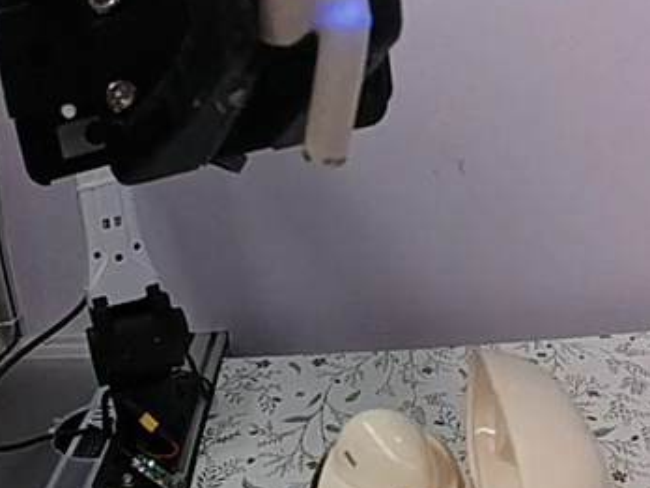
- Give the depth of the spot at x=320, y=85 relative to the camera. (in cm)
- 8.1 cm
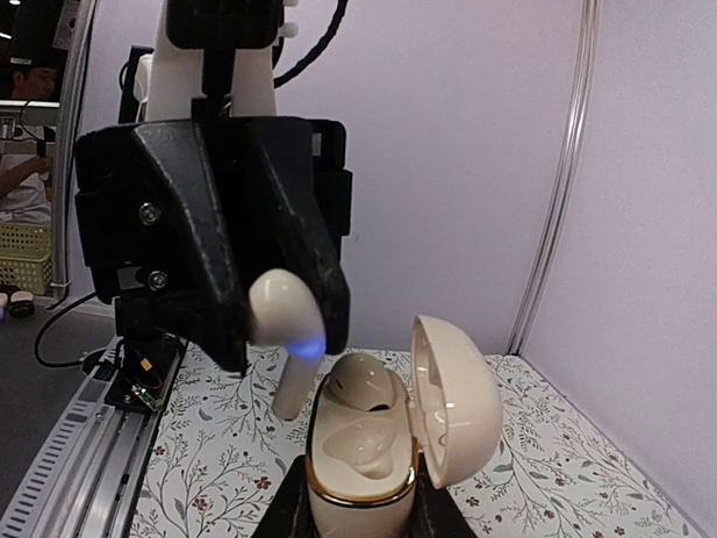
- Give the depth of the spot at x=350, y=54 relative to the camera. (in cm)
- 65.0 cm
